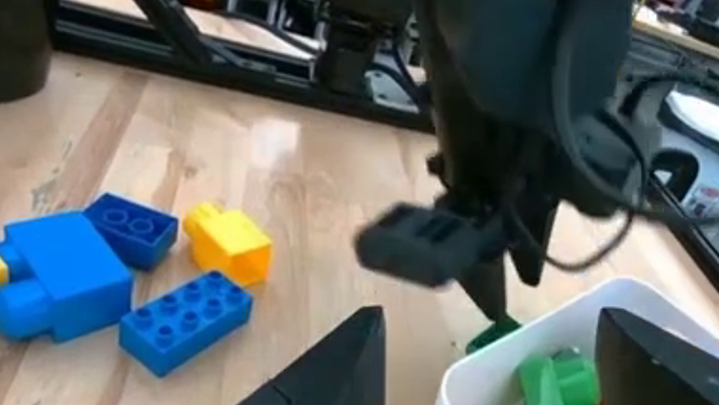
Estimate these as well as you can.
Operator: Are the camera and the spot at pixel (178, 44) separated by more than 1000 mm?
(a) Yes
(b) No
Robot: b
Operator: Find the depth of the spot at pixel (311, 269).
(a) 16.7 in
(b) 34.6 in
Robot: a
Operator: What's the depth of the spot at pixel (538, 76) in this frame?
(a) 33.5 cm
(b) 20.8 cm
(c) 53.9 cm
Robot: b
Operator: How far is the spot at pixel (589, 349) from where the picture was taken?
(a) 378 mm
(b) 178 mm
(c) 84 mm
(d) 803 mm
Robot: a
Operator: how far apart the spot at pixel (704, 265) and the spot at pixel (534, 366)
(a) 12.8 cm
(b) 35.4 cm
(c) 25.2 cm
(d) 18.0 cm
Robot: b
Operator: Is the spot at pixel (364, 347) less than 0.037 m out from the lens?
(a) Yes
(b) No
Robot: b
